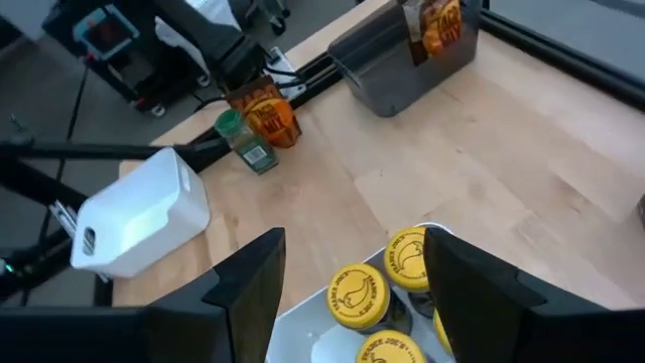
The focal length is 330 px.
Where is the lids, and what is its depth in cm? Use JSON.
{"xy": [359, 296], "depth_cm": 24.9}
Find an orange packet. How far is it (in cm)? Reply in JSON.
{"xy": [439, 24], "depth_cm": 42.7}
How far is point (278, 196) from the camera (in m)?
0.490
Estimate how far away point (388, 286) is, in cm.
25.1
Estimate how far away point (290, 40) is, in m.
2.263
